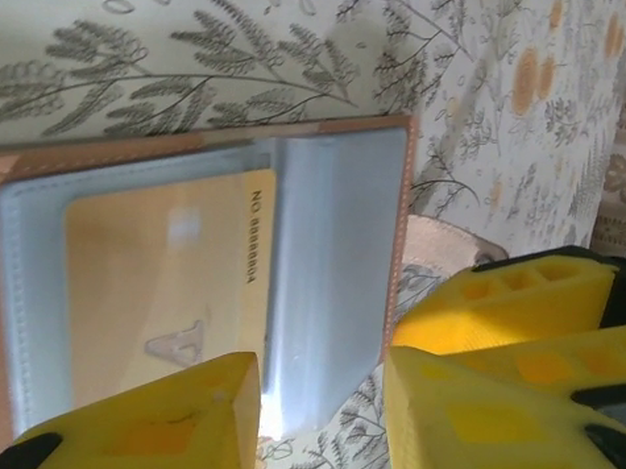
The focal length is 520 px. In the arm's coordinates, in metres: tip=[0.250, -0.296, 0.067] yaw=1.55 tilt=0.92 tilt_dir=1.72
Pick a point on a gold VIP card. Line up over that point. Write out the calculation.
Gold VIP card: at (169, 261)
Going straight down, the gripper lands at: (184, 306)
Offset right in the image ≈ -0.002 m
Offset up in the image ≈ 0.012 m
Image right, in the arm's axes = (cos(yaw), sin(yaw)) = (cos(1.55), sin(1.55)) = (0.021, 1.000)
Image up, in the arm's axes = (-sin(yaw), cos(yaw)) = (-1.000, 0.021)
Move = offset right × image right + offset up × image up = -0.002 × (0.021, 1.000) + 0.012 × (-1.000, 0.021) = (-0.012, -0.002) m
Goal = tip + move = (0.250, -0.296) + (-0.012, -0.002) = (0.238, -0.298) m
Length of the move = √((-0.012)² + (-0.002)²) = 0.012 m
Lined up before the move (within 0.02 m)? 0.012 < 0.02, so yes
